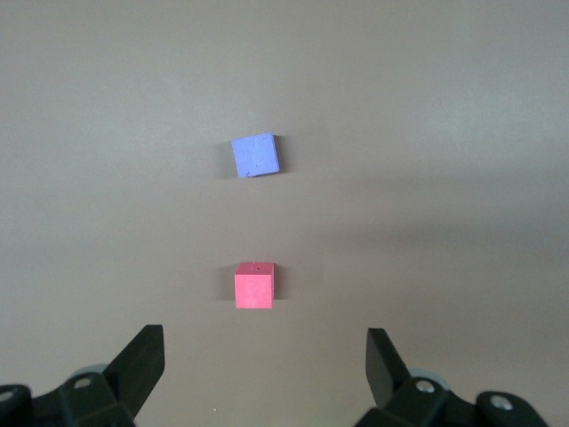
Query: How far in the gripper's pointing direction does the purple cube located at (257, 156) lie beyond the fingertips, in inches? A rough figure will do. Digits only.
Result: 15
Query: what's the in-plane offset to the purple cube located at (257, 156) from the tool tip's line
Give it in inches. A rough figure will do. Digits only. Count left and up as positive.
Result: +1, +5
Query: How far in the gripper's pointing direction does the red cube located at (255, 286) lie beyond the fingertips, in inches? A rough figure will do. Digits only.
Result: 15
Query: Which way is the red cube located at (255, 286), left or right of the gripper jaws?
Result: left
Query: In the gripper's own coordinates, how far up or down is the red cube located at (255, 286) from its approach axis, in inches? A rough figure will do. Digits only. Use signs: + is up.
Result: -3
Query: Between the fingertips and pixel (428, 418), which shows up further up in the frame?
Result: the fingertips
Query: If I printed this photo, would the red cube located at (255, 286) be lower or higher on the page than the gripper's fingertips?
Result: higher
